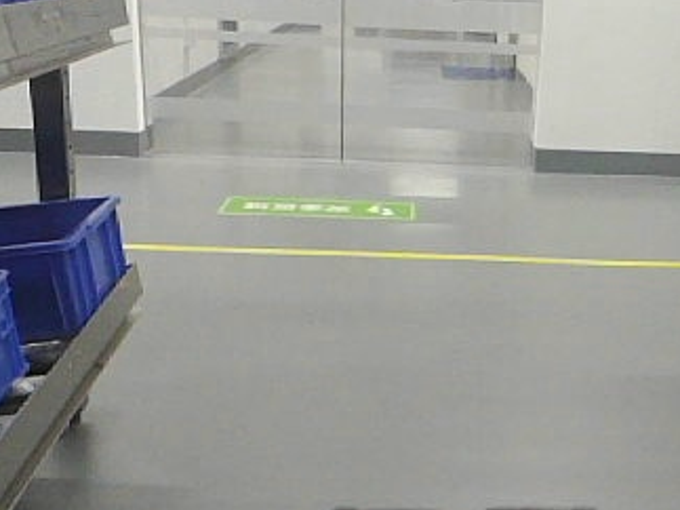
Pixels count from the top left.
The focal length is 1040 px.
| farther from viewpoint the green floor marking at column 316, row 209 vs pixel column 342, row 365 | the green floor marking at column 316, row 209 |
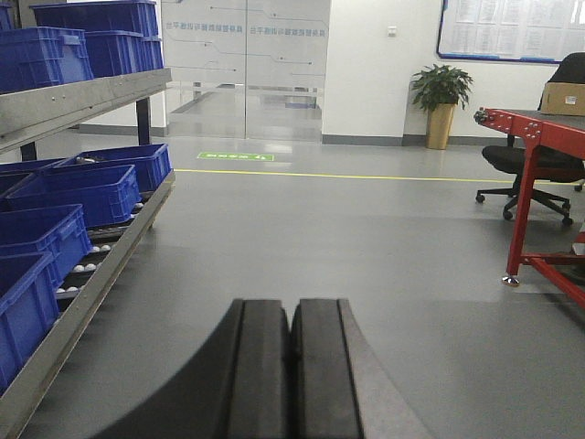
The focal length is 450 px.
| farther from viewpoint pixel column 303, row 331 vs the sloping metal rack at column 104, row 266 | the sloping metal rack at column 104, row 266 |
